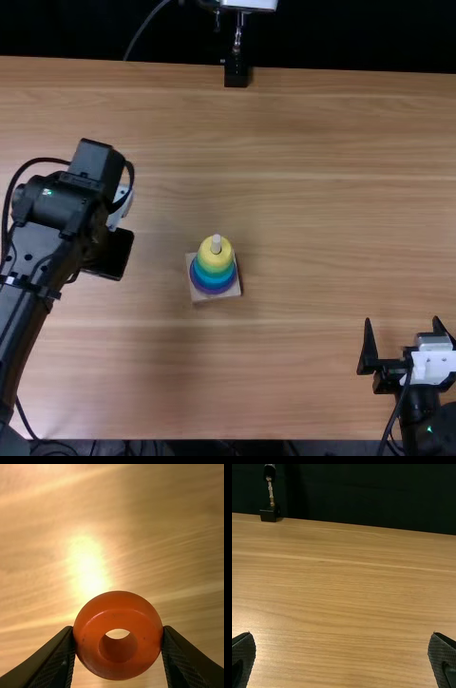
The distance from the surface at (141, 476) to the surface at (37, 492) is 117 millimetres.
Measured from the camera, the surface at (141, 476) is 192 millimetres away.
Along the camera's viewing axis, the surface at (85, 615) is 86 millimetres out.
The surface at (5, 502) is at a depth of 210 millimetres.
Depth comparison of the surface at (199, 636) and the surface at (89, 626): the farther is the surface at (199, 636).
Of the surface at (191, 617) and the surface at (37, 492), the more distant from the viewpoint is the surface at (191, 617).
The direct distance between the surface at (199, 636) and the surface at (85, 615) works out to 231 millimetres.
